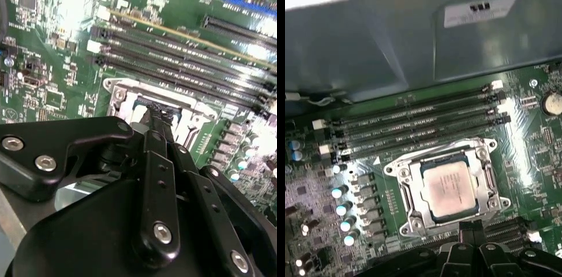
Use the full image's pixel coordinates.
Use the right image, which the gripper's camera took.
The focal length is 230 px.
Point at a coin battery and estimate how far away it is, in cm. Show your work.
Position in the image: (554, 103)
Endpoints: (554, 92), (554, 115)
Size in the image = 115 − 92 = 23 px
Real size ≈ 2.1 cm
Depth = focal length × real size ÷ size in the image = 230 × 2.1 ÷ 23 = 21.0 cm
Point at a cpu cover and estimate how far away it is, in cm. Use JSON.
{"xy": [408, 199], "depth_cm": 19.8}
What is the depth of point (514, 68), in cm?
21.1
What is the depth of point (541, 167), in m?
0.22
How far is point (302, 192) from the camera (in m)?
0.19
